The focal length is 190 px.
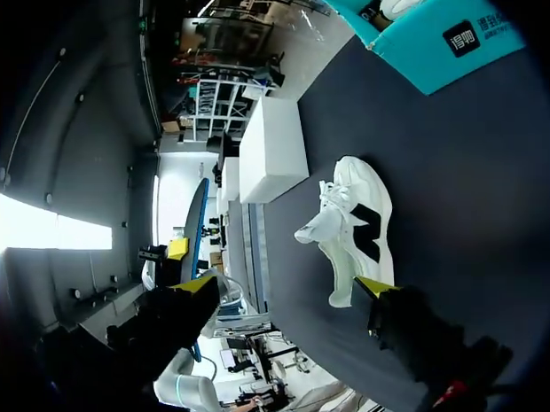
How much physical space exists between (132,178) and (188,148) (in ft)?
5.91

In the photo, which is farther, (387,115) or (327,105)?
(327,105)

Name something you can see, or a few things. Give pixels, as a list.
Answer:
- shoebox (432,42)

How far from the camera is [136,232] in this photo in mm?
3734

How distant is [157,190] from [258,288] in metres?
4.42

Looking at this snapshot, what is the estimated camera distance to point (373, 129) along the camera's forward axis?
319mm

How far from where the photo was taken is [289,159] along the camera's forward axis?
0.54 m

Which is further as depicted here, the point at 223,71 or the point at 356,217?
the point at 223,71

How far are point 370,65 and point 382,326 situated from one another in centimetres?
47.1

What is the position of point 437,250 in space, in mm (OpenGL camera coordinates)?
(248, -67, -198)

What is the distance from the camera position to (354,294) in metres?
0.09

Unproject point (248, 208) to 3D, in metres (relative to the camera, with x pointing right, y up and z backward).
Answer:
(-0.192, -0.019, -1.361)

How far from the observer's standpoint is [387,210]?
0.28 m

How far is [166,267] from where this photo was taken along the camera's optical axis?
0.27 meters

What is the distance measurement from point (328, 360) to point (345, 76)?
33.04 inches

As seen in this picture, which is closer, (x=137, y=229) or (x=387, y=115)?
(x=387, y=115)

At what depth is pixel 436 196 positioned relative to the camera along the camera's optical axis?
0.21m

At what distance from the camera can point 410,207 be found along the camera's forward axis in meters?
0.25
